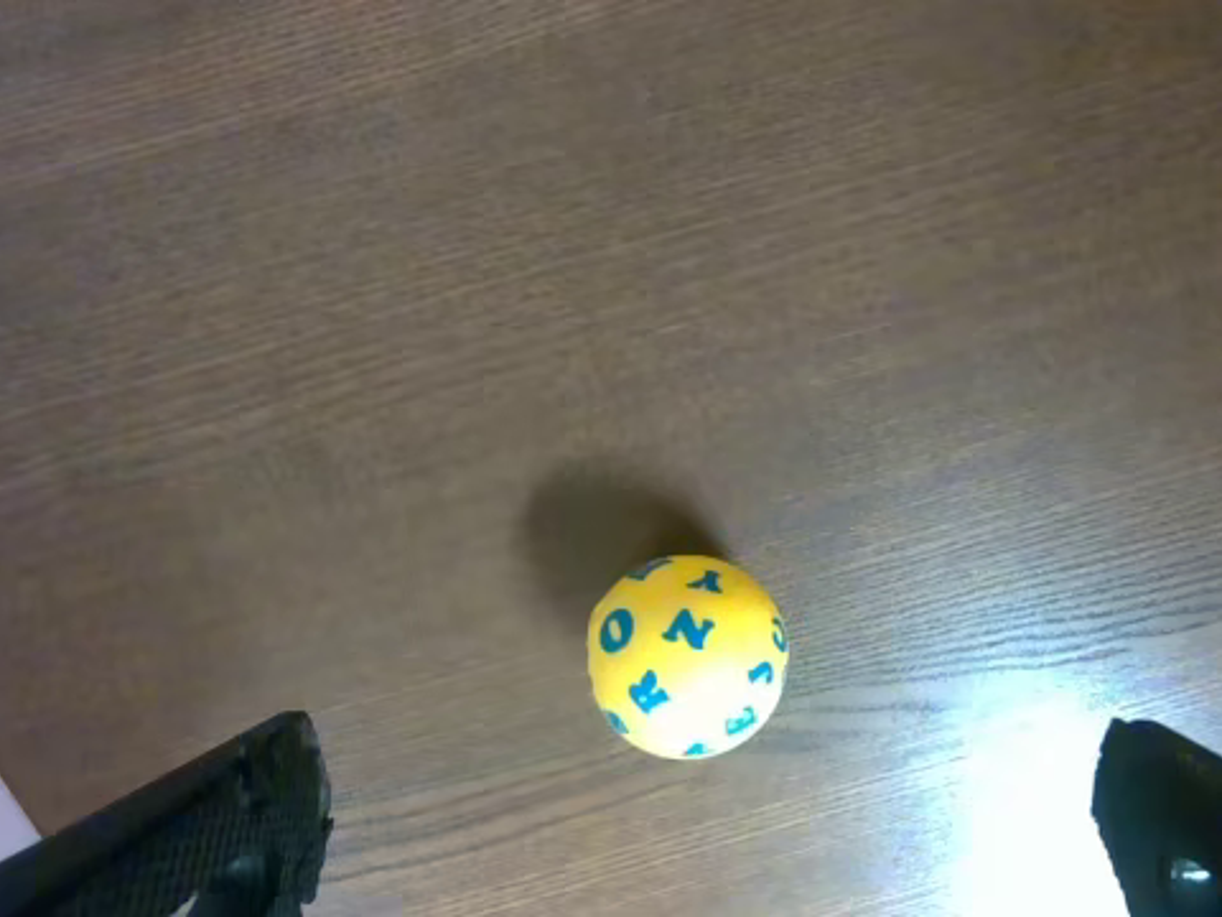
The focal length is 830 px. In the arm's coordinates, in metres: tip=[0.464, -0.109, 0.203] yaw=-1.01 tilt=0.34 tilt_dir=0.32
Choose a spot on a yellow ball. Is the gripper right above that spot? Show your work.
Yellow ball: pixel (686, 627)
Spot straight below the gripper: (676, 494)
Offset right in the image ≈ 0.001 m
Offset up in the image ≈ -0.032 m
Image right, in the arm's axes = (cos(yaw), sin(yaw)) = (cos(-1.01), sin(-1.01)) = (0.532, -0.847)
Image up, in the arm's axes = (-sin(yaw), cos(yaw)) = (0.847, 0.532)
Move = offset right · image right + offset up · image up = 0.001 · (0.532, -0.847) + (-0.032) · (0.847, 0.532) = (-0.027, -0.018) m
New position = tip + move = (0.464, -0.109) + (-0.027, -0.018) = (0.437, -0.127) m
Distance to move = √((-0.027)² + (-0.018)²) = 0.032 m
Lined up (within 0.02 m)? 0.032 ≥ 0.02, so no
